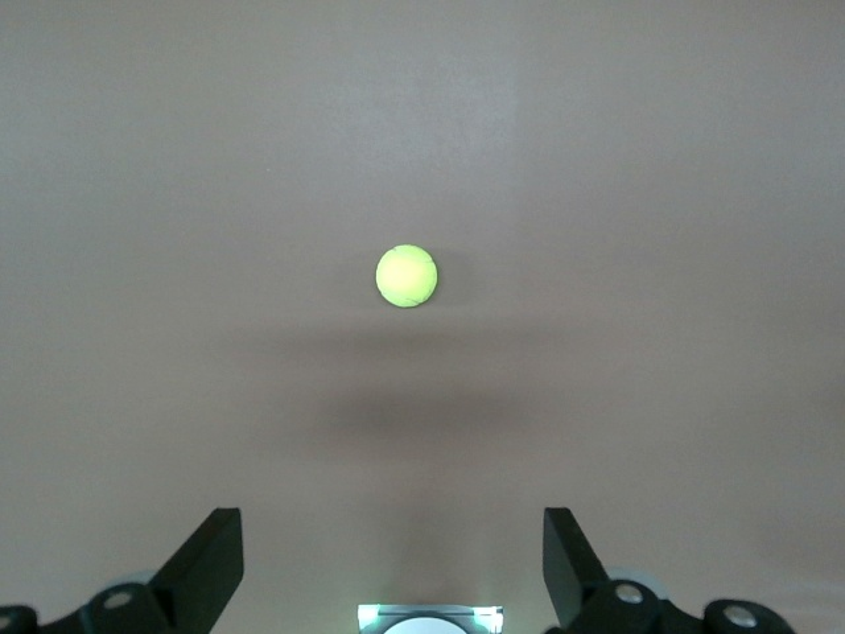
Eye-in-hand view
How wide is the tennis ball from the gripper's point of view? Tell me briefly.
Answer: Roughly 2.5 inches.
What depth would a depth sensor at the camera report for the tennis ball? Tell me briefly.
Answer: Depth: 20.9 inches.
